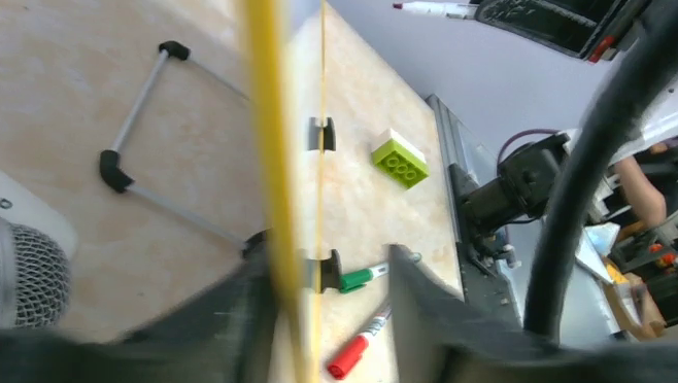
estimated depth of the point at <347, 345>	32 centimeters
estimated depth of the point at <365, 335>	32 centimeters
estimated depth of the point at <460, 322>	9 centimeters
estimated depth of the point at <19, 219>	20 centimeters
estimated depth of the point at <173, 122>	31 centimeters
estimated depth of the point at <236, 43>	43 centimeters
